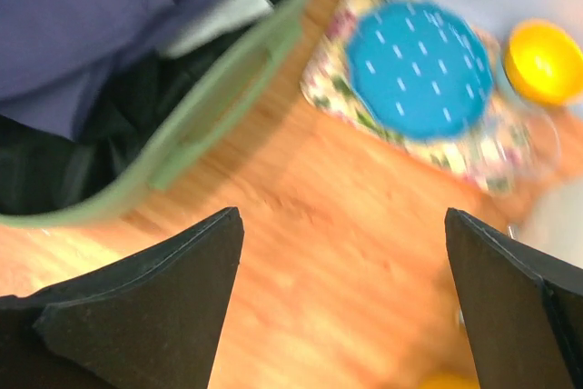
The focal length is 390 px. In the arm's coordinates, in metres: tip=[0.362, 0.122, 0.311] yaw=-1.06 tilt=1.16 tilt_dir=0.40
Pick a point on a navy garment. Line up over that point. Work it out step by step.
Navy garment: pixel (71, 12)
Going straight down, the gripper lands at: (276, 254)
Gap right in the image: about -0.178 m
Gap up in the image: about 0.178 m
Image right, in the arm's axes = (cos(yaw), sin(yaw)) = (cos(-1.06), sin(-1.06)) = (0.489, -0.872)
Image up, in the arm's axes = (-sin(yaw), cos(yaw)) = (0.872, 0.489)
Move = gap right * image right + gap up * image up = -0.178 * (0.489, -0.872) + 0.178 * (0.872, 0.489) = (0.068, 0.242) m
Goal = tip + move = (0.362, 0.122) + (0.068, 0.242) = (0.430, 0.364) m
Length of the move = sqrt(0.068^2 + 0.242^2) = 0.251 m
Lined up to begin with (within 0.02 m)? 0.251 >= 0.02, so no
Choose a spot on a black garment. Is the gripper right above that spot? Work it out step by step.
Black garment: pixel (34, 171)
Going straight down, the gripper lands at: (276, 254)
Gap right in the image: about -0.221 m
Gap up in the image: about 0.068 m
Image right, in the arm's axes = (cos(yaw), sin(yaw)) = (cos(-1.06), sin(-1.06)) = (0.489, -0.872)
Image up, in the arm's axes = (-sin(yaw), cos(yaw)) = (0.872, 0.489)
Move = gap right * image right + gap up * image up = -0.221 * (0.489, -0.872) + 0.068 * (0.872, 0.489) = (-0.049, 0.226) m
Goal = tip + move = (0.362, 0.122) + (-0.049, 0.226) = (0.313, 0.348) m
Length of the move = sqrt((-0.049)^2 + 0.226^2) = 0.231 m
Lined up (within 0.02 m)? 0.231 >= 0.02, so no
